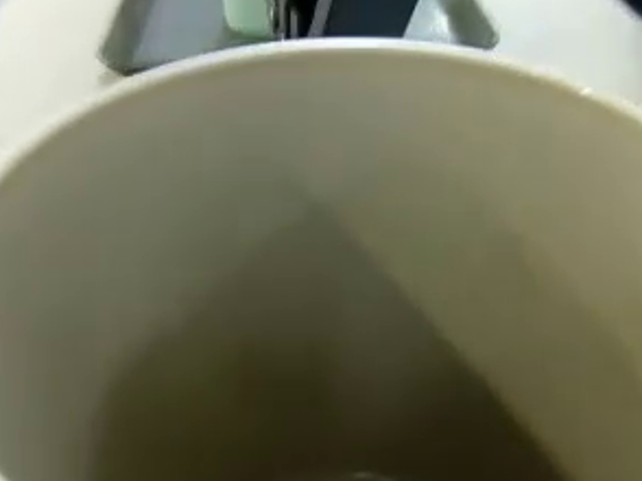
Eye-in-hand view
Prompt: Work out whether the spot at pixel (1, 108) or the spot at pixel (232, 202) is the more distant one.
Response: The spot at pixel (1, 108).

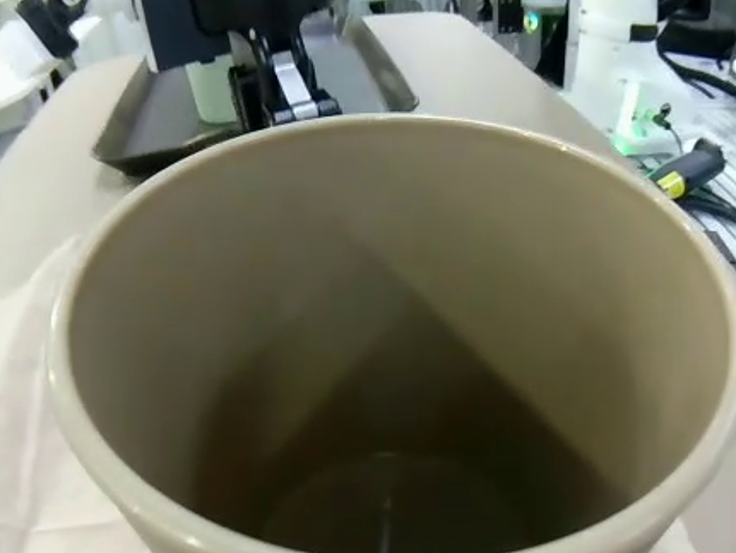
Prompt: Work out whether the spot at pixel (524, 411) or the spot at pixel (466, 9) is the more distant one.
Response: The spot at pixel (466, 9).

